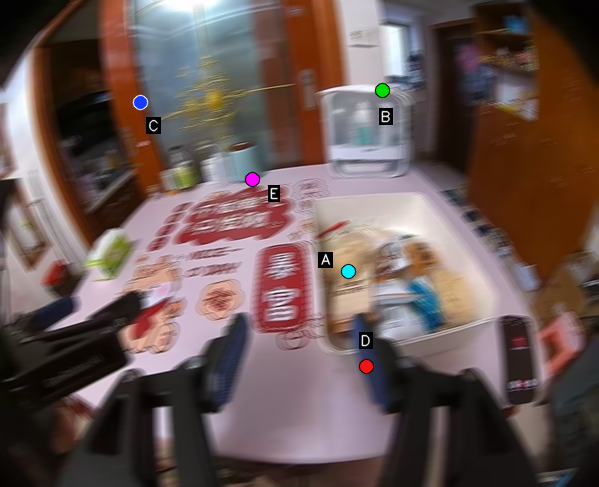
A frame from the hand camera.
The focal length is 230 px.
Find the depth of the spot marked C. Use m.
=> ~0.597 m.
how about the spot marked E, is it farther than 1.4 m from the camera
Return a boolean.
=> False
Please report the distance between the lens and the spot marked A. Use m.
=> ~0.333 m.
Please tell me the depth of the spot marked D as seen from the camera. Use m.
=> ~0.094 m.
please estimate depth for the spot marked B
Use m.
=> ~0.516 m.
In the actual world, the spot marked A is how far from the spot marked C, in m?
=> ~1.010 m.
